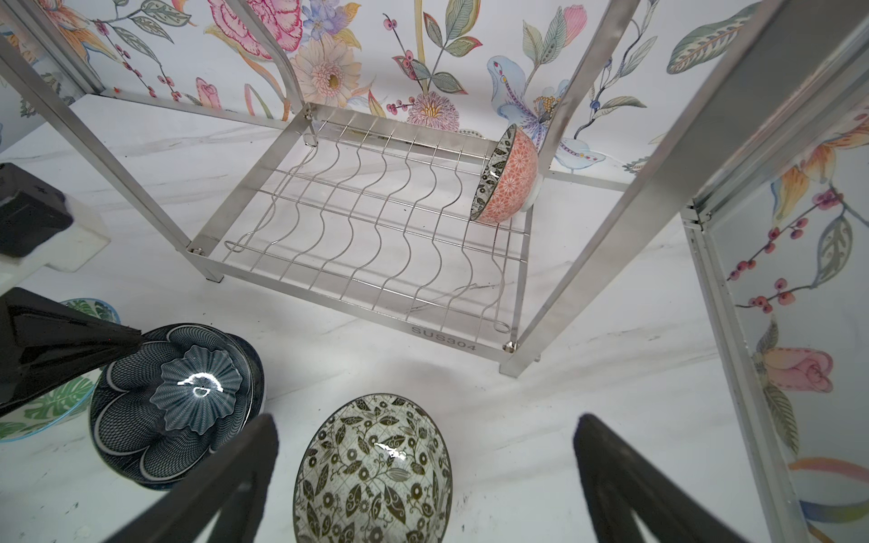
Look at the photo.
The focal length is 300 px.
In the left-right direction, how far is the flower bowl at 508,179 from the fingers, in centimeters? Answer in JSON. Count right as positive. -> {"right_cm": 9.5}
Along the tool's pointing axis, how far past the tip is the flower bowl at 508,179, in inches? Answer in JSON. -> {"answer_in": 10.2}
